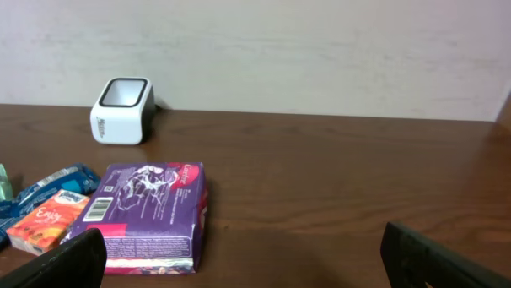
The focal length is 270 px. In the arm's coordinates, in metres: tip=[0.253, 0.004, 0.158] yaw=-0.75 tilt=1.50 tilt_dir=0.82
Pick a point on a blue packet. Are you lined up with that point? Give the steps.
Blue packet: at (75, 178)
Spot straight below the gripper: below the image
Error right in the image ≈ -0.209 m
Error up in the image ≈ 0.220 m
Image right, in the arm's axes = (cos(yaw), sin(yaw)) = (cos(-0.75), sin(-0.75)) = (0.732, -0.682)
Image up, in the arm's axes = (-sin(yaw), cos(yaw)) = (0.682, 0.732)
Move = error right × image right + error up × image up = -0.209 × (0.732, -0.682) + 0.220 × (0.682, 0.732) = (-0.003, 0.304) m
Target = tip + move = (0.253, 0.004) + (-0.003, 0.304) = (0.250, 0.308) m
Distance to move = √((-0.003)² + 0.304²) = 0.304 m
Lined up (within 0.02 m)? 0.304 ≥ 0.02, so no
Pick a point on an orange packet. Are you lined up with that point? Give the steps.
Orange packet: at (37, 232)
Spot straight below the gripper: below the image
Error right in the image ≈ -0.201 m
Error up in the image ≈ 0.131 m
Image right, in the arm's axes = (cos(yaw), sin(yaw)) = (cos(-0.75), sin(-0.75)) = (0.732, -0.682)
Image up, in the arm's axes = (-sin(yaw), cos(yaw)) = (0.682, 0.732)
Move = error right × image right + error up × image up = -0.201 × (0.732, -0.682) + 0.131 × (0.682, 0.732) = (-0.058, 0.233) m
Target = tip + move = (0.253, 0.004) + (-0.058, 0.233) = (0.195, 0.237) m
Distance to move = √((-0.058)² + 0.233²) = 0.240 m
Lined up (within 0.02 m)? 0.240 ≥ 0.02, so no
